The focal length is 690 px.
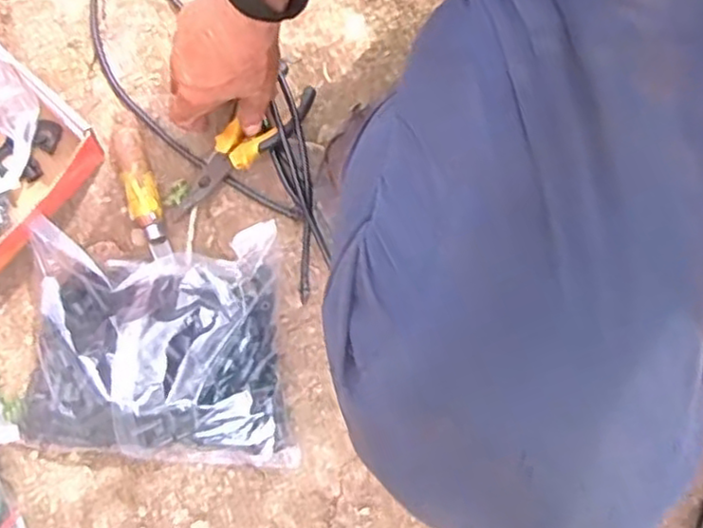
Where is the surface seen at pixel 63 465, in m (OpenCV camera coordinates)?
(-0.233, 0.163, 0.544)

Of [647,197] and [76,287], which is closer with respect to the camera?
[647,197]

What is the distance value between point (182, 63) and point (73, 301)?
20.0 centimetres

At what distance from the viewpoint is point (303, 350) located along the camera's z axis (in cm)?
57.2

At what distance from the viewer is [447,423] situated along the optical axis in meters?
0.20

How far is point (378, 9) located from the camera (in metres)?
0.62

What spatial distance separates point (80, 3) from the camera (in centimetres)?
60.9

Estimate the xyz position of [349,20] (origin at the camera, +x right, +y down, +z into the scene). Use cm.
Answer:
(-0.2, -22.0, 62.1)

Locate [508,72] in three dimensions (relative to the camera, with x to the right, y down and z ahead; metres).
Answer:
(0.056, -0.068, 0.249)

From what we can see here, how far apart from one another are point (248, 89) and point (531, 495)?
389 mm

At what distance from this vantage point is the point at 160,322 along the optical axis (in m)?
0.49

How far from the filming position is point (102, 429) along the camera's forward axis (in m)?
0.48

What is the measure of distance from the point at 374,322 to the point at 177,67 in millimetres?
357

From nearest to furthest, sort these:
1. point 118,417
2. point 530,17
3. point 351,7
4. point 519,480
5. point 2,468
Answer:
point 519,480, point 530,17, point 118,417, point 2,468, point 351,7

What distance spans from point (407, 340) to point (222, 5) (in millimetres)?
343

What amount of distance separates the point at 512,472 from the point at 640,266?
0.245 feet

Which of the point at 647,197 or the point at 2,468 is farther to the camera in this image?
the point at 2,468

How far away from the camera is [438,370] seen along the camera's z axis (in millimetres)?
206

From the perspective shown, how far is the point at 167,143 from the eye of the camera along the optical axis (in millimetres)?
601

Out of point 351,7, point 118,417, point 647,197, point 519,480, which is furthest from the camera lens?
point 351,7

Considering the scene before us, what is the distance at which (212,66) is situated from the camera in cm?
49.1

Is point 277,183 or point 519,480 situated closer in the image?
point 519,480

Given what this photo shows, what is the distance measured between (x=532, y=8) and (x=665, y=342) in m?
0.13
